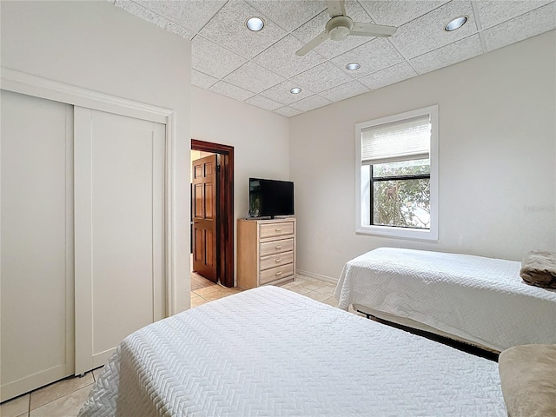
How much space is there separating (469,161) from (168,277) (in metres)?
3.34

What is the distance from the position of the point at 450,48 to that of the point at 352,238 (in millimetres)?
2473

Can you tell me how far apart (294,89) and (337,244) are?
7.65 feet

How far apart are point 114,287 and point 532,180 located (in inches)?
153

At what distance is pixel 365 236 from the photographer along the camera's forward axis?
12.1 feet

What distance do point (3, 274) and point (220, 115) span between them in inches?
112

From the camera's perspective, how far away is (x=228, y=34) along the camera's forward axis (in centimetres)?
231

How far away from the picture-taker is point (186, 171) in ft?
7.93

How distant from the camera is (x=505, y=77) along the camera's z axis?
103 inches

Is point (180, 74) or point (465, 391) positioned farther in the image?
point (180, 74)

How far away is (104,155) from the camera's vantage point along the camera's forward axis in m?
2.00

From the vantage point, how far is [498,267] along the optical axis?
2.24 m

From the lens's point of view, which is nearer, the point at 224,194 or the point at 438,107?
the point at 438,107

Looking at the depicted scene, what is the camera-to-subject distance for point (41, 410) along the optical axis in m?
1.60

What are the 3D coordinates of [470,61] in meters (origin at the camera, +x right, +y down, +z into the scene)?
(2.09, -1.60, 2.81)

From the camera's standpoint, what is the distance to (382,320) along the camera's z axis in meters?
2.67

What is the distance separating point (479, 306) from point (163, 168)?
2.77m

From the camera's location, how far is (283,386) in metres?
0.84

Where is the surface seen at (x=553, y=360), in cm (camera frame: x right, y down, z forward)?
(94, 52, 88)

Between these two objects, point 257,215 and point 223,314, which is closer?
point 223,314

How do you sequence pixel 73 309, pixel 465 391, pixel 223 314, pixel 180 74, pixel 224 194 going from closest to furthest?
pixel 465 391 < pixel 223 314 < pixel 73 309 < pixel 180 74 < pixel 224 194

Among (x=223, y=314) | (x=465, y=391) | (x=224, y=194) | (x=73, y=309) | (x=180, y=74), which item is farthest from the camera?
(x=224, y=194)

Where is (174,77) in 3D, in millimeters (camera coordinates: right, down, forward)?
(-944, -1189, 2352)
